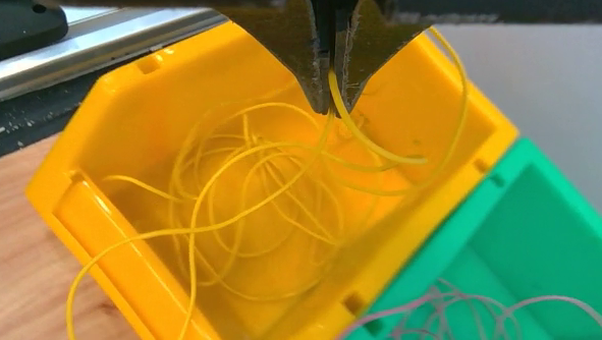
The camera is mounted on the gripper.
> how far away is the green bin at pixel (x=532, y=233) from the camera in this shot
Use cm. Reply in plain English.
The green bin at pixel (x=532, y=233) appears at a camera distance of 22.4 cm.
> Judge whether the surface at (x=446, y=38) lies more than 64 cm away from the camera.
No
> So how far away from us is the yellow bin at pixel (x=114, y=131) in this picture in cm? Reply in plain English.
The camera depth at the yellow bin at pixel (x=114, y=131) is 17.9 cm.
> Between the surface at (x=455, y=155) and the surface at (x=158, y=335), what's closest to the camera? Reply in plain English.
For the surface at (x=455, y=155) versus the surface at (x=158, y=335), closer to the camera is the surface at (x=158, y=335).
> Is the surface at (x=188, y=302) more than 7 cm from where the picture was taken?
Yes
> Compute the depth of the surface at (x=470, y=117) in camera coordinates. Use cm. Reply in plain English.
The camera is separated from the surface at (x=470, y=117) by 21.0 cm.
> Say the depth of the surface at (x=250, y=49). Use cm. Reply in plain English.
The depth of the surface at (x=250, y=49) is 20.1 cm.
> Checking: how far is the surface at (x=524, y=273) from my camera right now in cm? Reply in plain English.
In camera coordinates, the surface at (x=524, y=273) has a depth of 24.4 cm.
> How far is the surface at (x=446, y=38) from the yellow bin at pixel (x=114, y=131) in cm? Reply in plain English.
Measured in 3D, the distance from the surface at (x=446, y=38) to the yellow bin at pixel (x=114, y=131) is 23.6 cm.
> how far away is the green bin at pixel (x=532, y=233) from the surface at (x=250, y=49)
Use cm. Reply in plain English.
The surface at (x=250, y=49) and the green bin at pixel (x=532, y=233) sit about 17.1 cm from each other.
